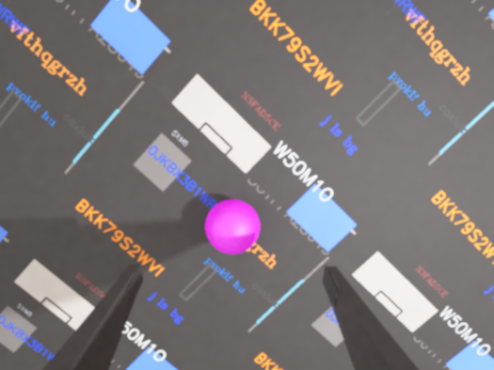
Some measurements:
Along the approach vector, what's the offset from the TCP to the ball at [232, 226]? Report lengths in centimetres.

Around 4.4 centimetres to go.

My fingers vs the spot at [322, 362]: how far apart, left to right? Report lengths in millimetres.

80 millimetres right, roughly.

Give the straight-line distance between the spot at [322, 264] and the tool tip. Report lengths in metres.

Roughly 0.115 metres.

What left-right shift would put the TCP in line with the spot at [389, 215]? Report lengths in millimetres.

Close to 125 millimetres right.

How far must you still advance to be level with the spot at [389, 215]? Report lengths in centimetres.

8.3 centimetres along the approach axis.

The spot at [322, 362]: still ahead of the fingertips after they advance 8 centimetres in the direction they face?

No.

